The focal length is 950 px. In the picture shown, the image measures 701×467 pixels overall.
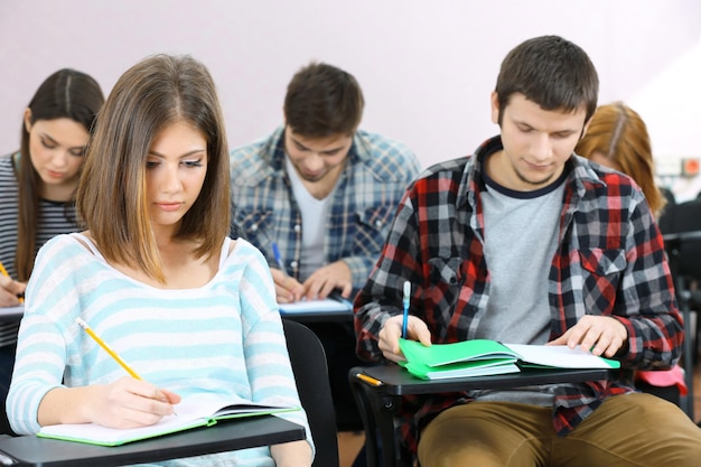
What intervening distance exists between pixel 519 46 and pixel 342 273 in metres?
1.08

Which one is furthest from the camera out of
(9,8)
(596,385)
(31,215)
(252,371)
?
(9,8)

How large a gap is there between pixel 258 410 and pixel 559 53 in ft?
3.92

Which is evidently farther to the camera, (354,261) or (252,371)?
(354,261)

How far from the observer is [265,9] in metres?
4.11

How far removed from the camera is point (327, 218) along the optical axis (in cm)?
319

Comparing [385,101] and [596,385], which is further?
[385,101]

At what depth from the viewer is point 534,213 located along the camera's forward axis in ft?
7.11

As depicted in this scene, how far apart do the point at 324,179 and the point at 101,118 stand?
5.43 feet

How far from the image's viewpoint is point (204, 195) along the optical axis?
1745 millimetres

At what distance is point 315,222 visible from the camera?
321cm

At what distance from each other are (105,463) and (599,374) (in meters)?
0.89

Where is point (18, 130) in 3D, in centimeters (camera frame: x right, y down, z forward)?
(-137, -43, 392)

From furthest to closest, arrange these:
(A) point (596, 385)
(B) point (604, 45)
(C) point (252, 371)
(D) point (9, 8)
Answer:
(B) point (604, 45) > (D) point (9, 8) > (A) point (596, 385) > (C) point (252, 371)

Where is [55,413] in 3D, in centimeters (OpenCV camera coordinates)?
(-43, 26, 138)

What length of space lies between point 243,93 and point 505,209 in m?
2.22

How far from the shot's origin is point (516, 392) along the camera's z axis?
207 cm

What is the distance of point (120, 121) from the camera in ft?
5.18

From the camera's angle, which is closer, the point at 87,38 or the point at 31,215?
the point at 31,215

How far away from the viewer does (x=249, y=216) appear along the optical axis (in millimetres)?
3170

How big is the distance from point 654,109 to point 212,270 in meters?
3.79

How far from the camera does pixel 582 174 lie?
2.14m

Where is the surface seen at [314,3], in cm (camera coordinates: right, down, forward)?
(-16, -101, 418)
